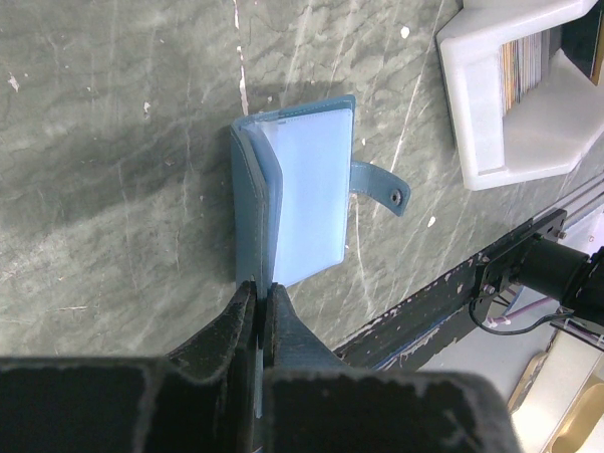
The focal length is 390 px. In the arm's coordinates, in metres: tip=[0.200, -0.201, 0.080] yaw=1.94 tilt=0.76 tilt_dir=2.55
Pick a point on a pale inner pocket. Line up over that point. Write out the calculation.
Pale inner pocket: at (311, 191)
Going straight down, the gripper lands at: (197, 228)
Gap right in the image ~ 0.057 m
Gap up in the image ~ 0.013 m
Image right, in the arm's axes = (cos(yaw), sin(yaw)) = (cos(1.94), sin(1.94)) = (-0.361, 0.933)
Image up, in the arm's axes = (-sin(yaw), cos(yaw)) = (-0.933, -0.361)
Move = gap right * image right + gap up * image up = 0.057 * (-0.361, 0.933) + 0.013 * (-0.933, -0.361) = (-0.033, 0.048) m
Target = tip + move = (0.200, -0.201) + (-0.033, 0.048) = (0.167, -0.153) m
Distance to move = sqrt((-0.033)**2 + 0.048**2) = 0.058 m
Lined up already (within 0.02 m)? 0.058 >= 0.02, so no
